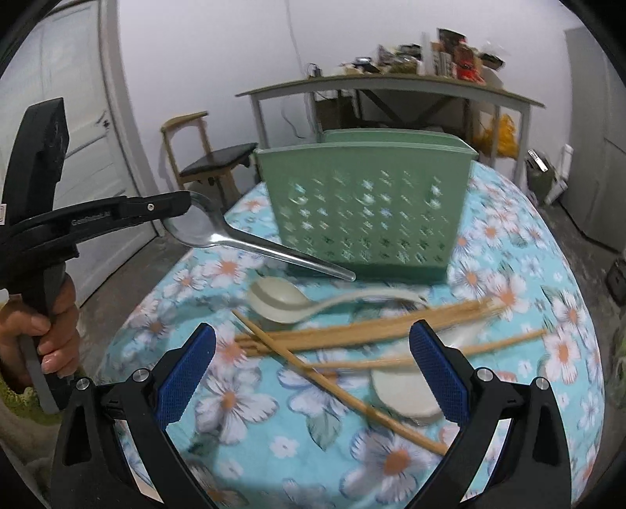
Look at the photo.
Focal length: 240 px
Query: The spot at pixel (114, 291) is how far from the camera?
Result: around 104.6 centimeters
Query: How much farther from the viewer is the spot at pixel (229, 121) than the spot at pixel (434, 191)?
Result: around 123.2 centimeters
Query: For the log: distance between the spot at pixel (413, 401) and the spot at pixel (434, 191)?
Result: around 16.5 centimeters
